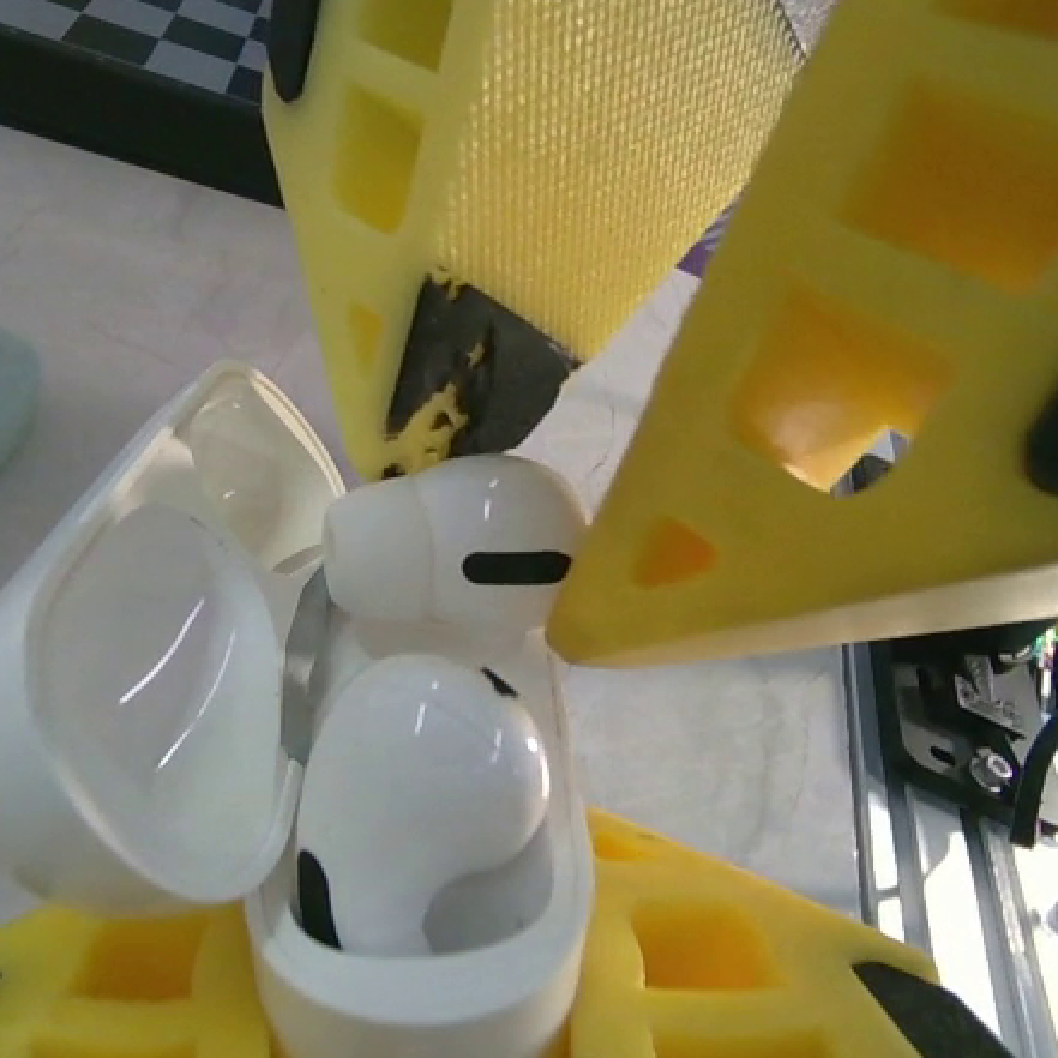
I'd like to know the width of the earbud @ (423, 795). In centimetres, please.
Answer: Around 1.4 centimetres, I'd say.
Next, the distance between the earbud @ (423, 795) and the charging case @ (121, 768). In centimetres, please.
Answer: My estimate is 1.7 centimetres.
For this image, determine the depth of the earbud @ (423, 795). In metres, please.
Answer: Estimated at 0.054 metres.
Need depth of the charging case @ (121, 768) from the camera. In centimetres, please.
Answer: Roughly 5.2 centimetres from the viewpoint.
